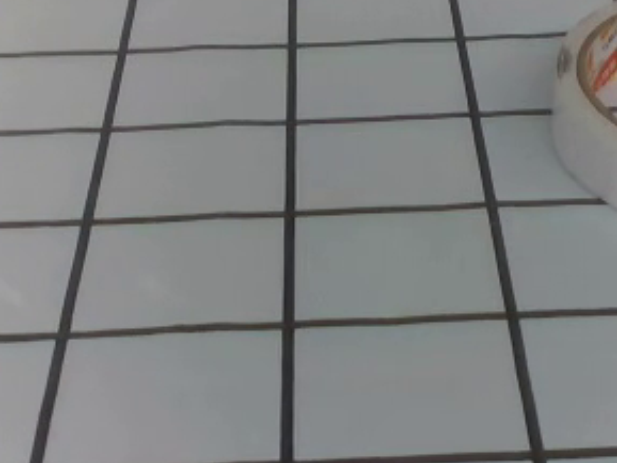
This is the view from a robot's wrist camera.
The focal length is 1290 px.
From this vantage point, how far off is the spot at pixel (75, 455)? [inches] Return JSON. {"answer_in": 10.3}
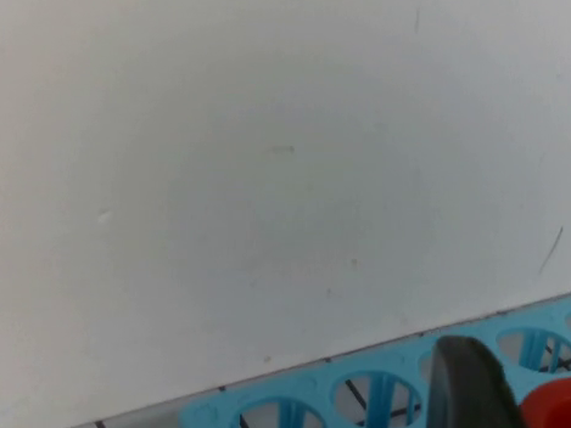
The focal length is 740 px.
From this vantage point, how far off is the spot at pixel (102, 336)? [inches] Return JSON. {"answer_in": 11.5}
